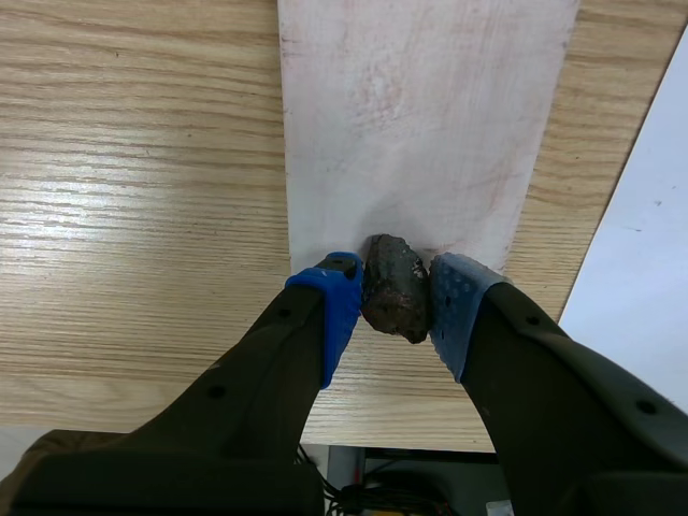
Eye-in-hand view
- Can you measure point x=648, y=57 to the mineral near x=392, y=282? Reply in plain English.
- Somewhere around 0.083m.
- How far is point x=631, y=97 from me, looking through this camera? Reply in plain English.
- Maybe 0.104m.
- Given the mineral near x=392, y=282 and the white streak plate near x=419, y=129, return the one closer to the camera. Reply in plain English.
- It looks like the white streak plate is nearer.
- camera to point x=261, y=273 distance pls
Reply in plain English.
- Around 0.135m.
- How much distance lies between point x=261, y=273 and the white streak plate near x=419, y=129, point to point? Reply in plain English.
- I'd say 0.067m.
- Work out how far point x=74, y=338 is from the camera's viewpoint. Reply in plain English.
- Close to 0.152m.
